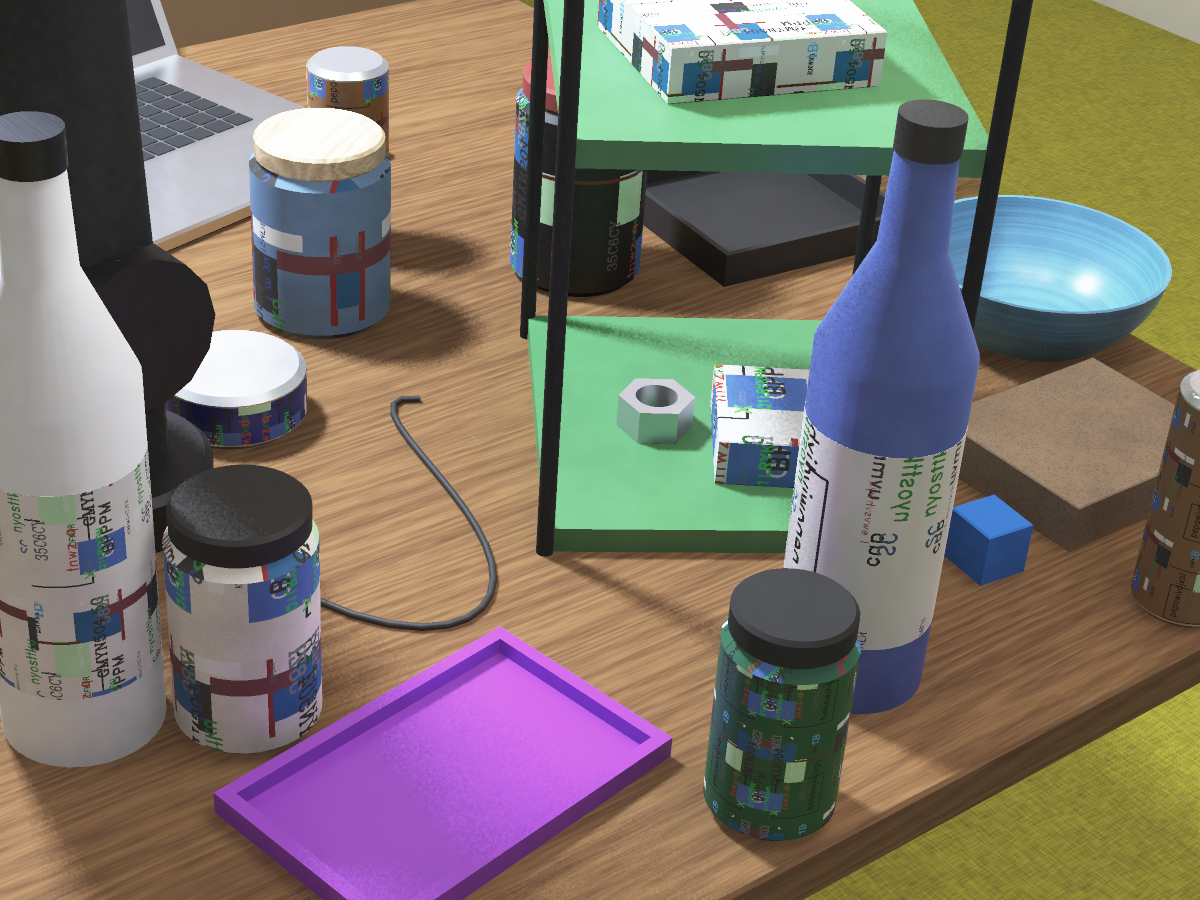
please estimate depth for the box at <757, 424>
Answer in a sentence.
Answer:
The distance from the camera to the box at <757, 424> is 114.1 centimeters.
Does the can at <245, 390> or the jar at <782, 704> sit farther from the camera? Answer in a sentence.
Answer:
Of the two, the can at <245, 390> and the jar at <782, 704>, the farther is the can.
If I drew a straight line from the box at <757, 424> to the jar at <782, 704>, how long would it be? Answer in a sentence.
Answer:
Between the box at <757, 424> and the jar at <782, 704>, the distance is 29.6 centimeters.
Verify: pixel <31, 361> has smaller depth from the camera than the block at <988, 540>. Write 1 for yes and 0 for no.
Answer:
1
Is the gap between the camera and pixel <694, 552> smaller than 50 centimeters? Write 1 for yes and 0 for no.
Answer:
0
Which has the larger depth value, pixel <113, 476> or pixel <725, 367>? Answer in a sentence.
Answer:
As for pixel <113, 476> and pixel <725, 367>, the farther away is pixel <725, 367>.
